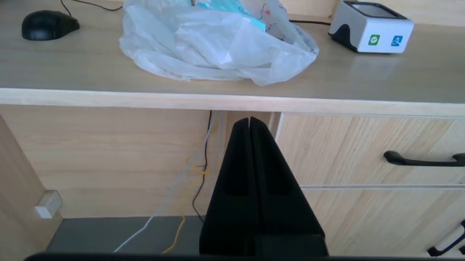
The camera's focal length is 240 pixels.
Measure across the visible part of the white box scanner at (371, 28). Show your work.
Actual size ≈ 13.9 cm
Edge pixels: (334, 15), (408, 42)
Size in the image = √((408 - 334)² + (42 - 15)²) = 79 px
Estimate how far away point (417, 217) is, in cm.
41.8
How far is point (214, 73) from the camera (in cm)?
27.0
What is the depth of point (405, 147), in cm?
33.0
